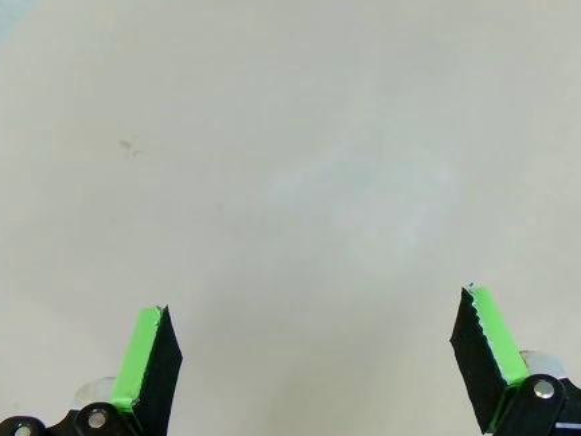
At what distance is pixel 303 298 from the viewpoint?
36.9 cm

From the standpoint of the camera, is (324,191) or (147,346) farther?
(324,191)

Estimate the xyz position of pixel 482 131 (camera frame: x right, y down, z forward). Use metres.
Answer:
(0.156, -0.069, 0.370)

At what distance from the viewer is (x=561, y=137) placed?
0.368m

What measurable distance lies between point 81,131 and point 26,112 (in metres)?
0.063

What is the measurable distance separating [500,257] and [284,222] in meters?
0.175

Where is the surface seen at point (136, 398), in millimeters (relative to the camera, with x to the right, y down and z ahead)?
(-34, 40, 99)

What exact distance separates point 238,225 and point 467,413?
0.240 metres

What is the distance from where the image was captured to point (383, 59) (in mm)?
376

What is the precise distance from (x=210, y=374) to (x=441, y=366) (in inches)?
7.16

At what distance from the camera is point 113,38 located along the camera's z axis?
0.386m

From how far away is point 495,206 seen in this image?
0.367m

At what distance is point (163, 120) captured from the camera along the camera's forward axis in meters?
0.380

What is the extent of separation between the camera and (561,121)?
368 mm

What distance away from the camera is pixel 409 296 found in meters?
0.366

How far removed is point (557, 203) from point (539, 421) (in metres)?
0.341

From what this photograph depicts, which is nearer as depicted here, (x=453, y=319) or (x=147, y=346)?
(x=147, y=346)

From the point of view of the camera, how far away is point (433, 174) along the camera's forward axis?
1.214 ft

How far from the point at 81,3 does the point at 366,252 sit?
33.5 cm

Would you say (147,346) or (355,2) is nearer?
(147,346)

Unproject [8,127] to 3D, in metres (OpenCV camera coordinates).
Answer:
(-0.255, -0.079, 0.385)
